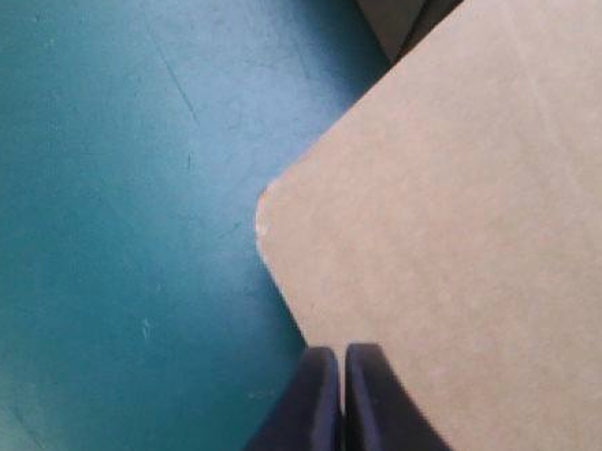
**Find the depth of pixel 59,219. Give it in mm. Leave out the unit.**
274

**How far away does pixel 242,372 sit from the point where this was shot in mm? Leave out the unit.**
268

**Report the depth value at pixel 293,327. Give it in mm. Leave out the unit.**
272

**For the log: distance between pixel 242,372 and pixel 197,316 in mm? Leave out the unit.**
28

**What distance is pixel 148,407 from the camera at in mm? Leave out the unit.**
264

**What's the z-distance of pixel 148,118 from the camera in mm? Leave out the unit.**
283

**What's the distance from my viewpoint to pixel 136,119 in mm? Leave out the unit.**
283

